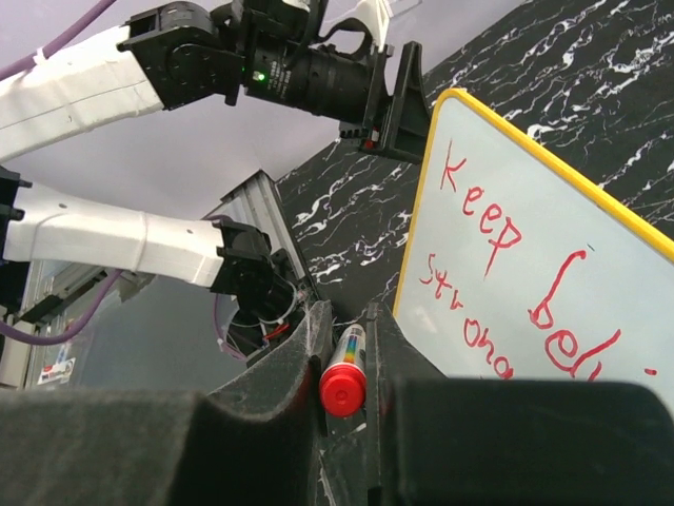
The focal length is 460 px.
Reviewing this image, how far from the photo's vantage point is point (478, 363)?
0.350 metres

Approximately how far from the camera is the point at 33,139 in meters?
0.379

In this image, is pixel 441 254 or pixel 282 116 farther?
pixel 282 116

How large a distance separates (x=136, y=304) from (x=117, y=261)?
1.313ft

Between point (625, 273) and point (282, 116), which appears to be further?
point (282, 116)

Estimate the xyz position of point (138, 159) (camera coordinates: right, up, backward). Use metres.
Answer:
(-0.317, 0.150, -0.764)

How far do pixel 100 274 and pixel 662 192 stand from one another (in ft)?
3.197

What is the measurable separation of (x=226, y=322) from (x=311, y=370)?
2.055 ft

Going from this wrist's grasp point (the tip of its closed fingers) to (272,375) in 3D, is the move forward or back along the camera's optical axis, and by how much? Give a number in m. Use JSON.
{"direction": "back", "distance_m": 0.064}

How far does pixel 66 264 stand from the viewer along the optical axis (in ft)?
3.335

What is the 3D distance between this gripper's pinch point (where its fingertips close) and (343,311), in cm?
44.0

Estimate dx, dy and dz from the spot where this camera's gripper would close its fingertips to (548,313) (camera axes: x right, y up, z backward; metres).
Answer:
(0.123, -0.018, -0.118)

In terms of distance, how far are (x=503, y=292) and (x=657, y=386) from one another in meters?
0.115

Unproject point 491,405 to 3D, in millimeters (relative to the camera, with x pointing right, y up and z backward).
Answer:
(11, -11, -32)

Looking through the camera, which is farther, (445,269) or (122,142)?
(122,142)

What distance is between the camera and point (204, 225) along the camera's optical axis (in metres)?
0.533

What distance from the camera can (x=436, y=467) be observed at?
30mm

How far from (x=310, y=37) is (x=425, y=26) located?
47.0cm

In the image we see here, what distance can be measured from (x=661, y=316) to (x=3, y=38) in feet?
2.501

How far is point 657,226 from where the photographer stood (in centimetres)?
43.0

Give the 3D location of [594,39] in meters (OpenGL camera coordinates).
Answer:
(0.358, 0.297, -0.604)

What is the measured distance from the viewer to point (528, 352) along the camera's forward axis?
0.954 feet

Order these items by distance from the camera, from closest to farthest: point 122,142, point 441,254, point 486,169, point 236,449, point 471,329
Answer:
1. point 236,449
2. point 486,169
3. point 471,329
4. point 441,254
5. point 122,142

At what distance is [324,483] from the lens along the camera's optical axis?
87 mm

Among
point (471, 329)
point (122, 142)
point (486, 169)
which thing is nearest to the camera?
point (486, 169)

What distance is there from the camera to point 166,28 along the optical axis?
13.51 inches

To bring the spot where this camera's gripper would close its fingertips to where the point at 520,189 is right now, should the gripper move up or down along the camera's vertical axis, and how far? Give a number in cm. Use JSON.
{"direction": "up", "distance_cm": 5.9}
